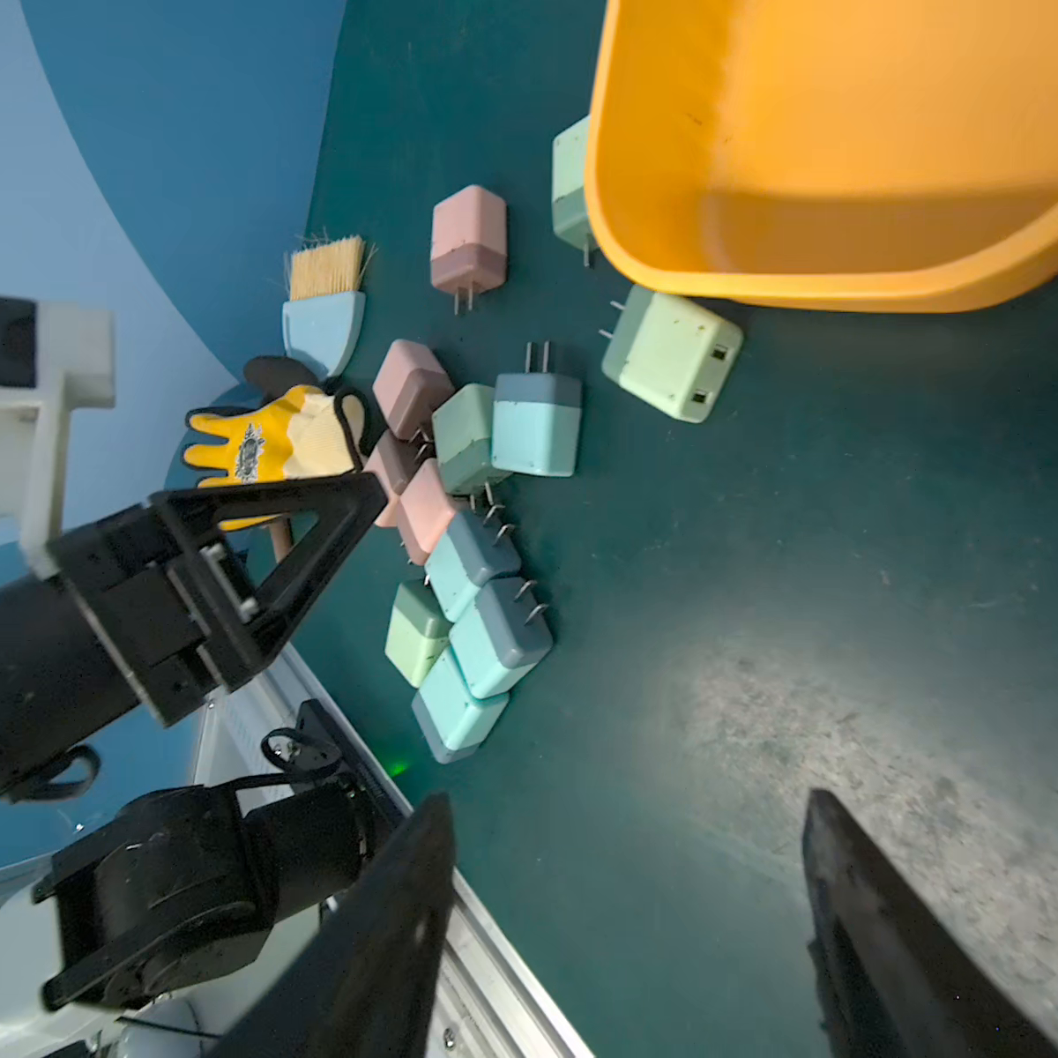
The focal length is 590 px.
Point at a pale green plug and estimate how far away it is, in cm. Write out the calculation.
Location: (669, 352)
Opposite edges: (615, 328), (725, 380)
Apparent span = √((725 - 615)² + (380 - 328)²) = 122 px
Real span ≈ 5.1 cm
Distance = focal length · real span / apparent span = 590 · 5.1 / 122 = 24.7 cm
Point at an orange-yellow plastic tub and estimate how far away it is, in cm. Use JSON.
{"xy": [868, 276], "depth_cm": 14.8}
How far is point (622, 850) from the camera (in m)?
0.271
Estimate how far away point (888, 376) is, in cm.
20.8
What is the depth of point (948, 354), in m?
0.197
